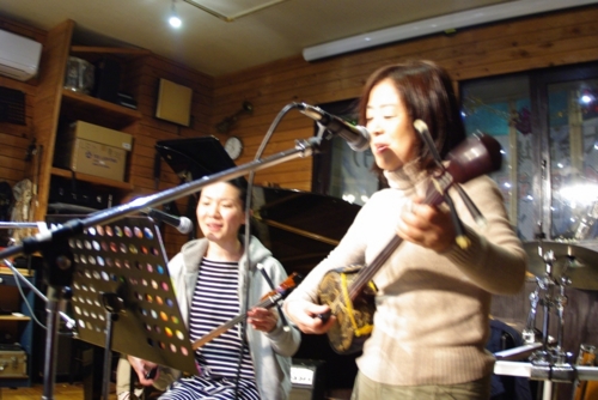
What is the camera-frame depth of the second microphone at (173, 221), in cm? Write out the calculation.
Opposite edges: (147, 208), (190, 231)
True size parallel to the image plane ~ 15.5 cm
Apparent size = sqrt((190 - 147)**2 + (231 - 208)**2) = 49 px
Focal length ~ 560 px
Depth = focal length * true size / apparent size = 560 * 15.5 / 49 = 177.1 cm
